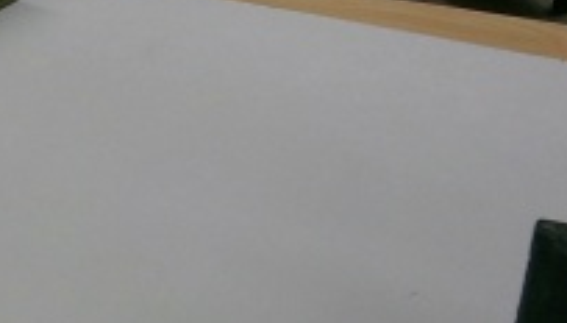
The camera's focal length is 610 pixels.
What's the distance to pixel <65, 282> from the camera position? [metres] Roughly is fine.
0.26 m.

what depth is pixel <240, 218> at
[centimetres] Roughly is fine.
29 cm.

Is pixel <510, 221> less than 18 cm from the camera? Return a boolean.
False

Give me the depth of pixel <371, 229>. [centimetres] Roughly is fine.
29 cm.

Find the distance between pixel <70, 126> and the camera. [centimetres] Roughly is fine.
35 cm.

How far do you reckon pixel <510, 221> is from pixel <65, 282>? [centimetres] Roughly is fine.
20 cm.

